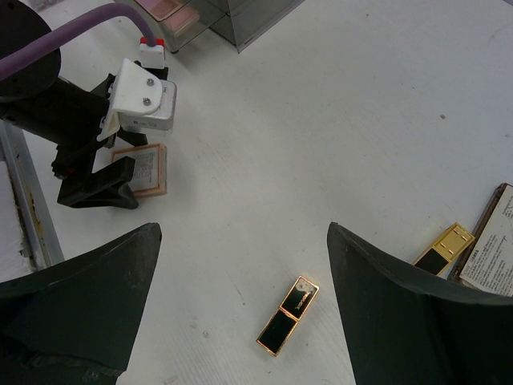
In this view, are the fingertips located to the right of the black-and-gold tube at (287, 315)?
No
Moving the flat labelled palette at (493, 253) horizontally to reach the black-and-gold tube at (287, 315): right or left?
Left
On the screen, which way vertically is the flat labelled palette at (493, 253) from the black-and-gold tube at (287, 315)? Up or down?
Up
